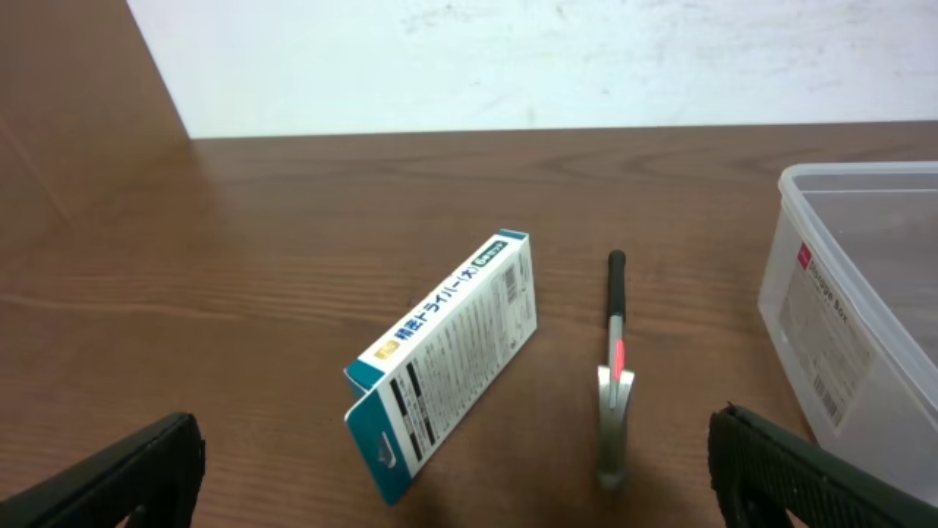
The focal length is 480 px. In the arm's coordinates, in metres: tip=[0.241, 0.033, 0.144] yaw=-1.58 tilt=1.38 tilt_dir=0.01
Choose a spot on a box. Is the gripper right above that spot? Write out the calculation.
Box: pixel (421, 374)
Going straight down, the gripper lands: below the image
Gap right in the image ~ -0.033 m
Gap up in the image ~ 0.096 m
Image right, in the arm's axes = (cos(yaw), sin(yaw)) = (cos(-1.58), sin(-1.58)) = (-0.009, -1.000)
Image up, in the arm's axes = (-sin(yaw), cos(yaw)) = (1.000, -0.009)
Move = gap right * image right + gap up * image up = -0.033 * (-0.009, -1.000) + 0.096 * (1.000, -0.009) = (0.096, 0.032) m
New position = tip + move = (0.241, 0.033) + (0.096, 0.032) = (0.337, 0.065) m
Distance to move = sqrt(0.096**2 + 0.032**2) = 0.101 m
Lined up (within 0.02 m)? 0.101 >= 0.02, so no
